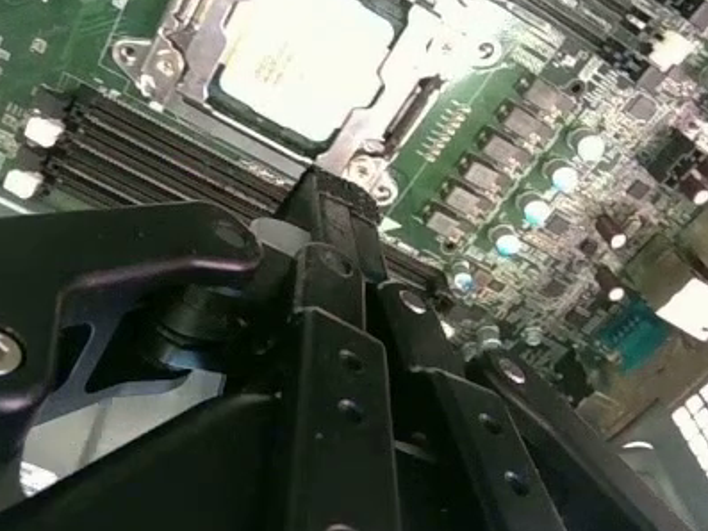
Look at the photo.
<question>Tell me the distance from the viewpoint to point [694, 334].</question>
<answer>Point [694, 334] lies at roughly 9.7 in from the camera.</answer>
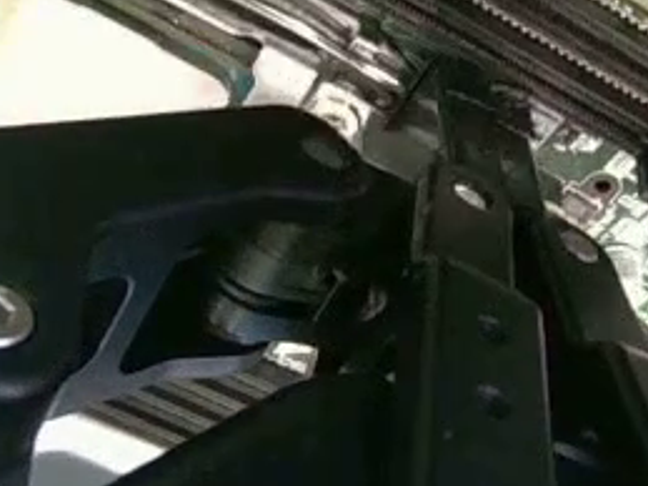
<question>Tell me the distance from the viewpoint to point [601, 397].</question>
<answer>Point [601, 397] lies at roughly 3.9 in from the camera.</answer>
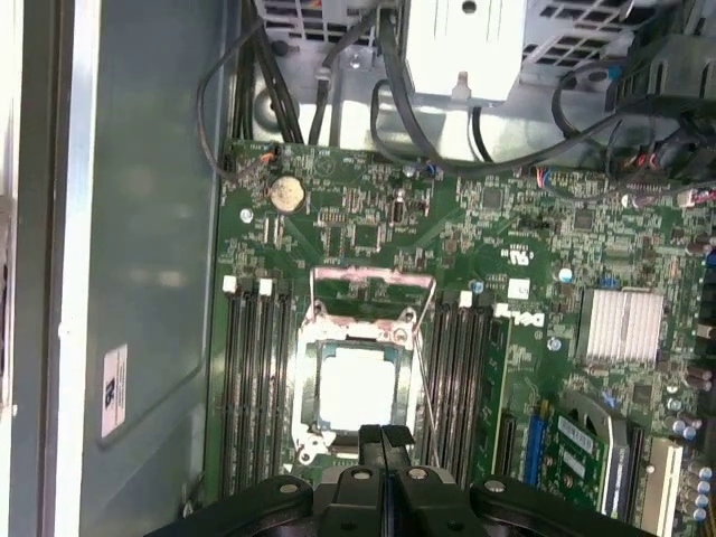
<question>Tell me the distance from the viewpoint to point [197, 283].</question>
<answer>Point [197, 283] lies at roughly 9.7 in from the camera.</answer>
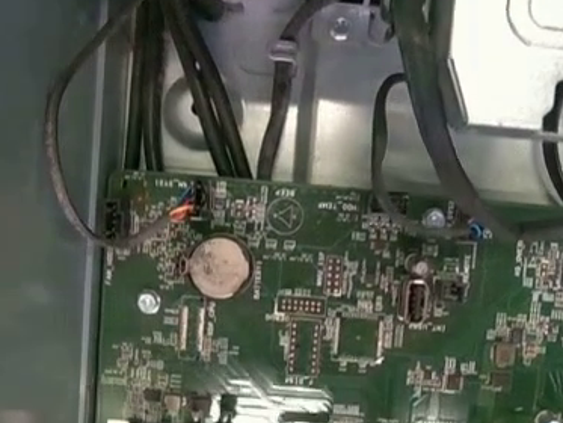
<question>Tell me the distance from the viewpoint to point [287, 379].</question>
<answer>Point [287, 379] lies at roughly 8.1 in from the camera.</answer>
